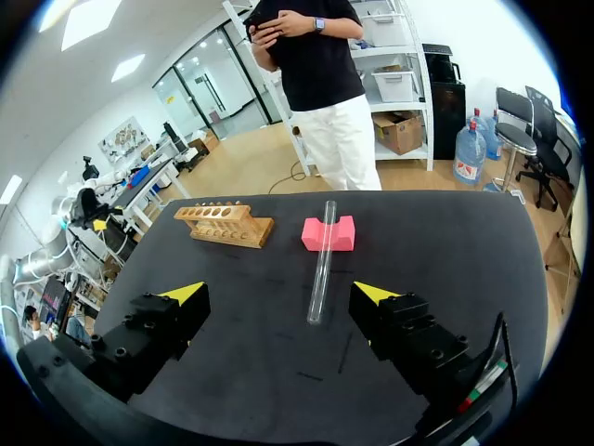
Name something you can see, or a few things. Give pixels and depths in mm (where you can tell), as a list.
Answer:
- test tube (322, 261)
- pink block (343, 235): 281 mm
- rack (224, 224)

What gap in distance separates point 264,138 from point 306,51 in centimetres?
259.8

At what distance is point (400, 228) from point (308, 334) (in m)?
0.22

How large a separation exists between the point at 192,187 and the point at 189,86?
8.554ft

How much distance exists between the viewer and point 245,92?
140.80 inches

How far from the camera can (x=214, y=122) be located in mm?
4180

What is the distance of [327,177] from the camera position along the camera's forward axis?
1.04 metres

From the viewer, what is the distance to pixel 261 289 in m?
0.31

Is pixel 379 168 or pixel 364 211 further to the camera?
pixel 379 168

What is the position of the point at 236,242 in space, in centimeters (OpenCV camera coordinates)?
(-10.3, 5.6, 40.4)

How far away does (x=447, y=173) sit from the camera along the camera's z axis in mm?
1173

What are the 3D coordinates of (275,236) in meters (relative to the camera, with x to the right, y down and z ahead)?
(-0.020, 0.039, 0.387)

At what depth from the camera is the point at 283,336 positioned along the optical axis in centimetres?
24.3

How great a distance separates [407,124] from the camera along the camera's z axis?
1.12 m

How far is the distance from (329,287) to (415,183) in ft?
4.64

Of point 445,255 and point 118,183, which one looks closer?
point 445,255

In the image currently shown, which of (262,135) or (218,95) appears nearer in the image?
(262,135)

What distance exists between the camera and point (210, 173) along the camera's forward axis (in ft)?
9.63
